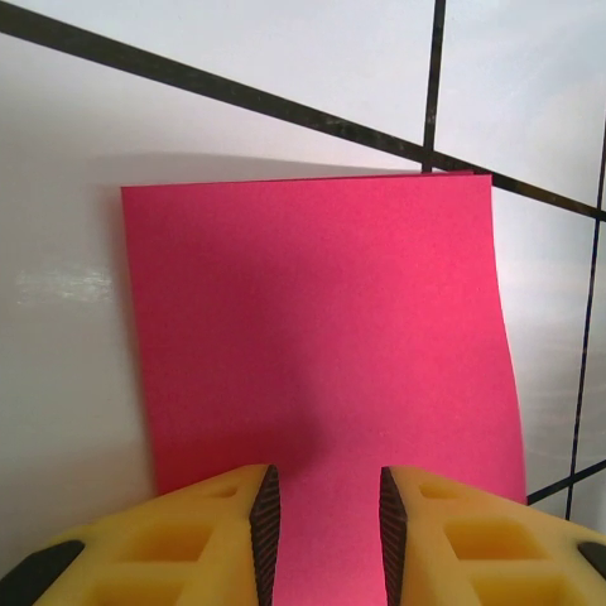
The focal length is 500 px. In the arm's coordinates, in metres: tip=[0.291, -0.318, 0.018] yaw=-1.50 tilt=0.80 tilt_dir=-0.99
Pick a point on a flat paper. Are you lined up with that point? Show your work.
Flat paper: at (326, 327)
Going straight down, the gripper lands at: (303, 474)
Offset right in the picture ≈ 0.006 m
Offset up in the picture ≈ 0.029 m
Picture right, in the arm's axes = (cos(yaw), sin(yaw)) = (cos(-1.50), sin(-1.50)) = (0.071, -0.997)
Picture up, in the arm's axes = (-sin(yaw), cos(yaw)) = (0.997, 0.071)
Move = offset right × picture right + offset up × picture up = 0.006 × (0.071, -0.997) + 0.029 × (0.997, 0.071) = (0.029, -0.004) m
Goal = tip + move = (0.291, -0.318) + (0.029, -0.004) = (0.320, -0.322) m
Length of the move = √(0.029² + (-0.004)²) = 0.029 m
Lined up (within 0.02 m)? 0.029 ≥ 0.02, so no
